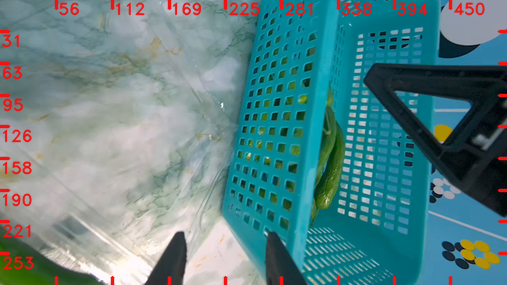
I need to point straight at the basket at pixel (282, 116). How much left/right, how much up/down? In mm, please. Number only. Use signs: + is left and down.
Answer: -43, -10
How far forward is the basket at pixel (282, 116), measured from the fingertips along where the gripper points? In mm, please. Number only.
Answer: 84
